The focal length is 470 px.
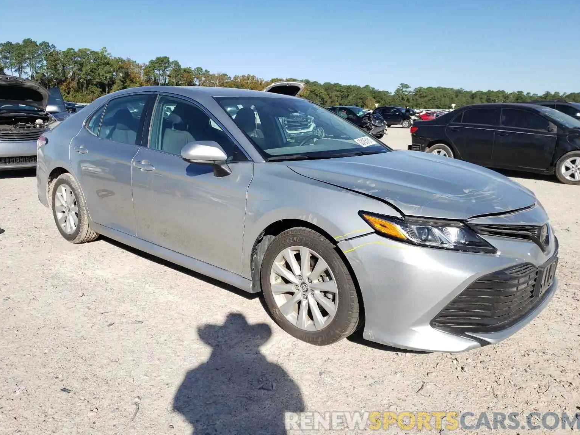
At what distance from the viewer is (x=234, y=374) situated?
269 cm

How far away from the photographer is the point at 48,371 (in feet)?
8.82

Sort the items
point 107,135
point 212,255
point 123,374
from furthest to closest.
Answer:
point 107,135 > point 212,255 > point 123,374

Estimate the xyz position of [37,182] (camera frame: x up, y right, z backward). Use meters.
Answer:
(0.38, -2.76, -5.12)

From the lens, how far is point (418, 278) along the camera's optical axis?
2.45 metres

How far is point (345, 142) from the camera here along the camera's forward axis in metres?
3.76

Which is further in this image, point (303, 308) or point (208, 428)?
point (303, 308)

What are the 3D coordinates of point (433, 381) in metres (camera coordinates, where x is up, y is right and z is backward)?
(-0.94, 0.82, -2.66)

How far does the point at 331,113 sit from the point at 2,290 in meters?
3.19

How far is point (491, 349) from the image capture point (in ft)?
9.79

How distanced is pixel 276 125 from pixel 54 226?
3445 mm

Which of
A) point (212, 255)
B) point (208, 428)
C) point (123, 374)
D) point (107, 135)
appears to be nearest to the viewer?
point (208, 428)

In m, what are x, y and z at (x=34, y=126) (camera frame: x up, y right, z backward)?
(1.74, -4.88, -8.94)

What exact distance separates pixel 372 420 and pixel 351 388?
0.85 feet

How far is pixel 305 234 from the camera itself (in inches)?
111

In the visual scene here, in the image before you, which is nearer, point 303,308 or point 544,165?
point 303,308

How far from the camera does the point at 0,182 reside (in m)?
8.45

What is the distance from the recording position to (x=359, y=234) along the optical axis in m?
2.58

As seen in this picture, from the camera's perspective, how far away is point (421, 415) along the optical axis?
238 centimetres

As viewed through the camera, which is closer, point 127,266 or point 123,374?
point 123,374

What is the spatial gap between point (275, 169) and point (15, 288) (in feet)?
8.01

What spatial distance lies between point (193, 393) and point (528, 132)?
8.92m

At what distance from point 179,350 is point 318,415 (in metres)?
1.03
